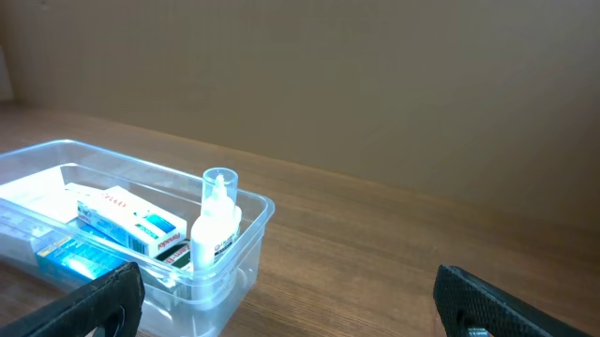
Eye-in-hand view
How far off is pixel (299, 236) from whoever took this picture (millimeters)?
approx. 431 millimeters
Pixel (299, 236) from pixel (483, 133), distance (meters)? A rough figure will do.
approx. 0.37 meters
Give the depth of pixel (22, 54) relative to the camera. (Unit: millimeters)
approx. 780 millimeters
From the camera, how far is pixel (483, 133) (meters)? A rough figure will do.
approx. 0.53 meters
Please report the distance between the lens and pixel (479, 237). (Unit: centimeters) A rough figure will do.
approx. 48 centimeters
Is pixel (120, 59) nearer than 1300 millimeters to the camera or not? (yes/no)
yes
